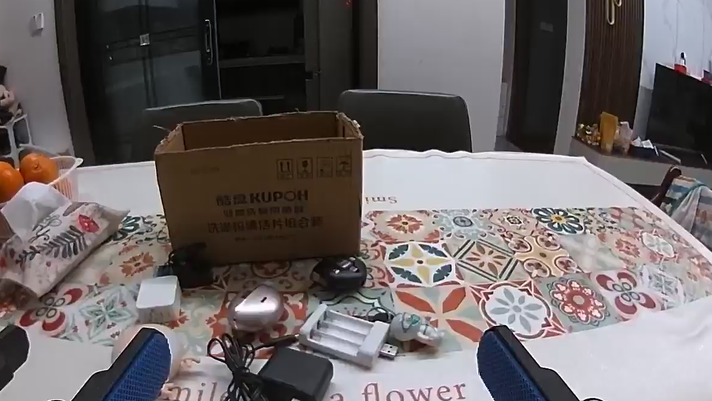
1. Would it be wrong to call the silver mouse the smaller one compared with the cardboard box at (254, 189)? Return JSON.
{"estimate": "no"}
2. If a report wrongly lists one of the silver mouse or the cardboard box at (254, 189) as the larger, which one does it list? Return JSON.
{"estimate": "the silver mouse"}
